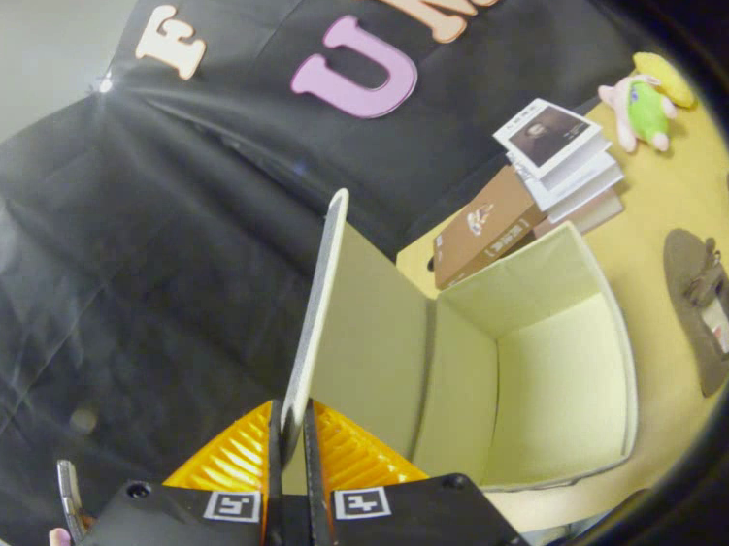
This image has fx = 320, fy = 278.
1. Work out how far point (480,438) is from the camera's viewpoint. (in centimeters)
about 30.9 cm
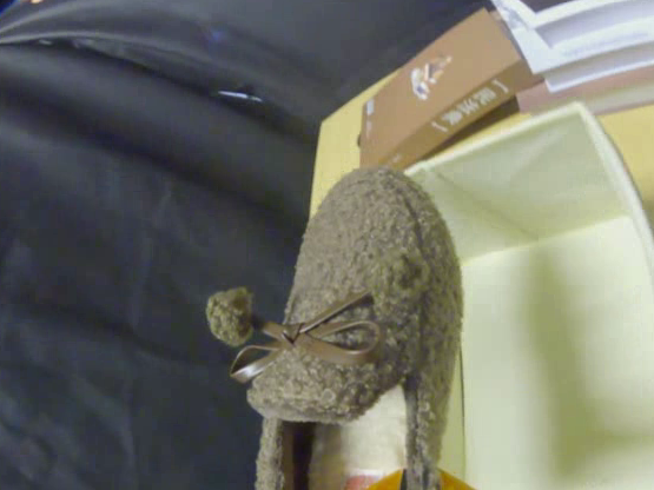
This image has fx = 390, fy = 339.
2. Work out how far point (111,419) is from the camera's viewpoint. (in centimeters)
about 45.4 cm
